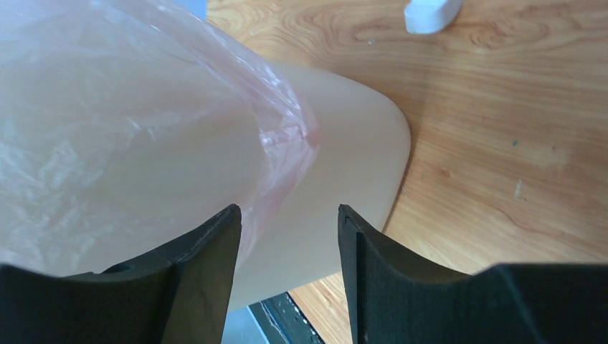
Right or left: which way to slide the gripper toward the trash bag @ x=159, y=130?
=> Left.
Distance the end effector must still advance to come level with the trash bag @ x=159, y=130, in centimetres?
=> 2.2 centimetres.
